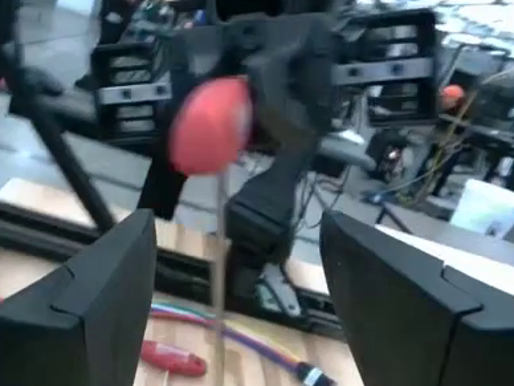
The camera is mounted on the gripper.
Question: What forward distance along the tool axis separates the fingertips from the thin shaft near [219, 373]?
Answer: Close to 24.3 centimeters.

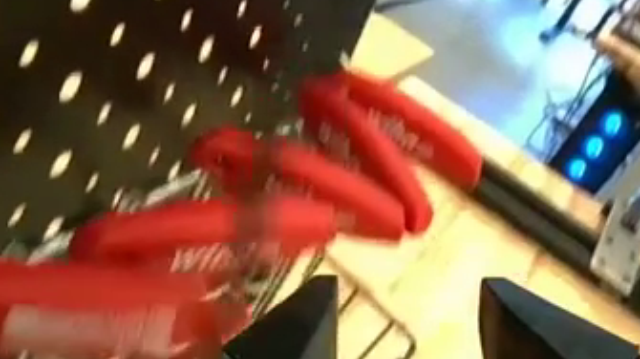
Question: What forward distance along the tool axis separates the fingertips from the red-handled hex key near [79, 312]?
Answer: Close to 1.6 centimeters.

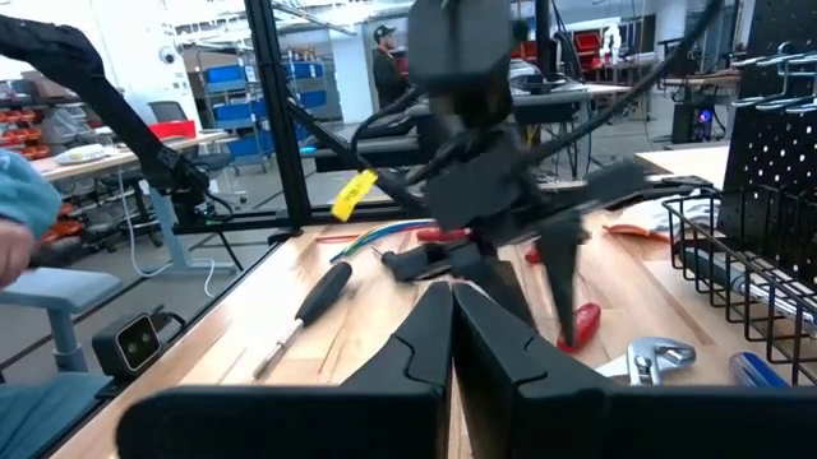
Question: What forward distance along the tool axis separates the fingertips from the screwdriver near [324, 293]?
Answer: Close to 34.2 centimeters.

